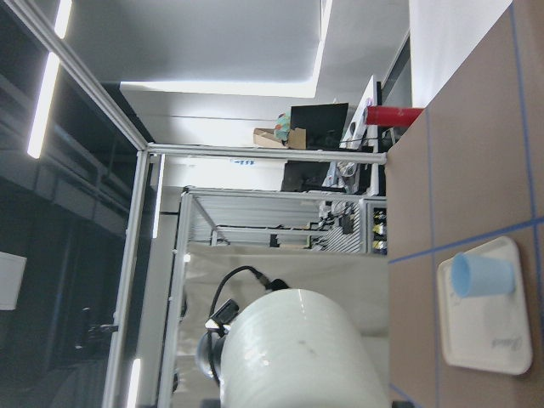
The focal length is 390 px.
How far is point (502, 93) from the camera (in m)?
0.724
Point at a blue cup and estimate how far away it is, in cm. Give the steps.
Location: (478, 275)
Edge pixels: (481, 256), (484, 295)
Apparent size = sqrt((484 - 481)^2 + (295 - 256)^2) = 39 px
Real size ≈ 6.5 cm
Depth = focal length * real size / apparent size = 390 * 6.5 / 39 = 65.0 cm
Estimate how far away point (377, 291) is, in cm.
193.1
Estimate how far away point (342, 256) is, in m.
1.963
